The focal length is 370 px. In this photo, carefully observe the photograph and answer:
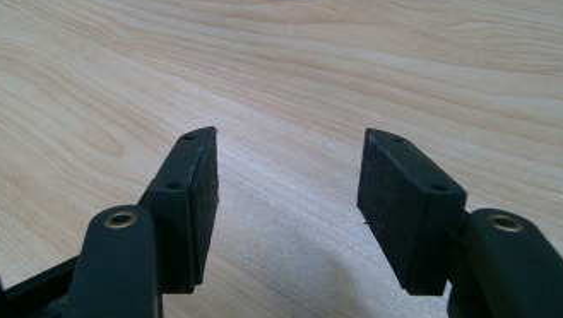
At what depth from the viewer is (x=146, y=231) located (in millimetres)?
63

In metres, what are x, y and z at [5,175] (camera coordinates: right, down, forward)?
(-0.113, 0.007, 0.145)

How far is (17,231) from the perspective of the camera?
0.429 feet

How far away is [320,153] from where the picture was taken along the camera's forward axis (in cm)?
15.0

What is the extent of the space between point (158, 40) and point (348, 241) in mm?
145

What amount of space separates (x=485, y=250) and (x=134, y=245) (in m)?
0.057

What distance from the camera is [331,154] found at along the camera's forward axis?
5.90 inches

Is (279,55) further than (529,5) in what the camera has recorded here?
No

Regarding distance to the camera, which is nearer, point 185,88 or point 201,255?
point 201,255

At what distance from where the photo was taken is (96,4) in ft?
0.714

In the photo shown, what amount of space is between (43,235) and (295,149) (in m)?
0.099

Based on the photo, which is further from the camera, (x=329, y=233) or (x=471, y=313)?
(x=329, y=233)

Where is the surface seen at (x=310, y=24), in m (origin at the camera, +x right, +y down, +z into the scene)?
(0.016, -0.073, 0.200)

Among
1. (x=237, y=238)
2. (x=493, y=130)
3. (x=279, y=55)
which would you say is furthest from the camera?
(x=279, y=55)

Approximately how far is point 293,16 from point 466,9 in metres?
0.095

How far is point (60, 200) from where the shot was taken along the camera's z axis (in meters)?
0.138

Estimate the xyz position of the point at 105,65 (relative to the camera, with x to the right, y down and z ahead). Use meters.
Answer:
(-0.091, -0.048, 0.184)

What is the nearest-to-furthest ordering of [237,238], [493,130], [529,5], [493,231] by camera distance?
[493,231] < [237,238] < [493,130] < [529,5]

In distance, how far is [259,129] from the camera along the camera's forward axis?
0.519ft

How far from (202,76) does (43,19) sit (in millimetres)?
117

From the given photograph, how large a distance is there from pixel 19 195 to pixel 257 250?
3.80 inches

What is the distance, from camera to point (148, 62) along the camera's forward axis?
0.185 meters

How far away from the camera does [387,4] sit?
0.690 ft
